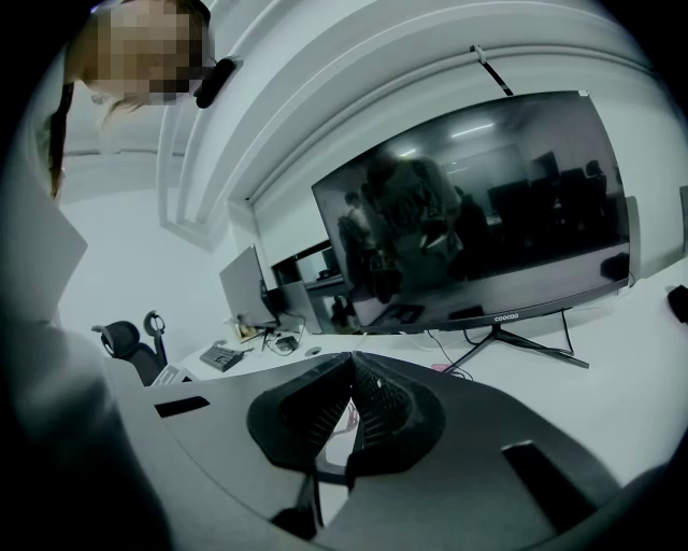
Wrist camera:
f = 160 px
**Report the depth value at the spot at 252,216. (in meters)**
1.168

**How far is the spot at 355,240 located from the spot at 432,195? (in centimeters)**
16.0

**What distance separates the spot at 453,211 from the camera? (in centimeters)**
21.4

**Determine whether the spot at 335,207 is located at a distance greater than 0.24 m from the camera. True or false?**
true

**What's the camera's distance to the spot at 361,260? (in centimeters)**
31.9

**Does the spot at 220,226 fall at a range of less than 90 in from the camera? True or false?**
true

